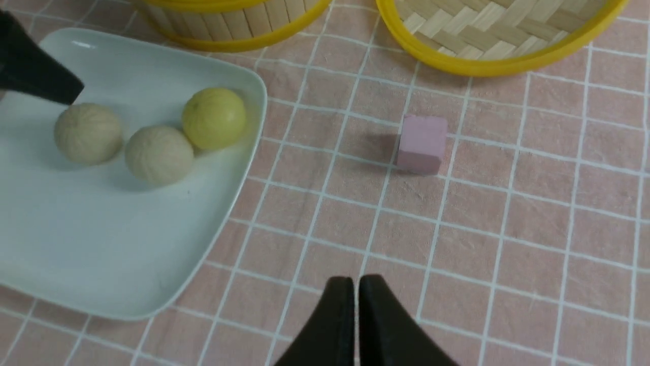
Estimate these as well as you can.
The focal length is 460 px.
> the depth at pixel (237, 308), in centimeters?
around 35.8 centimeters
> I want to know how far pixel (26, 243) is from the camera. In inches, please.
around 15.1 inches
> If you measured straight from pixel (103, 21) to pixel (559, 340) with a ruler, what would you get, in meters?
around 0.518 meters
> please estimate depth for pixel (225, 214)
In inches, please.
around 14.6 inches
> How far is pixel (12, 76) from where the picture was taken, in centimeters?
around 28.6 centimeters
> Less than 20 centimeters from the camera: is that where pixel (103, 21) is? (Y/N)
N
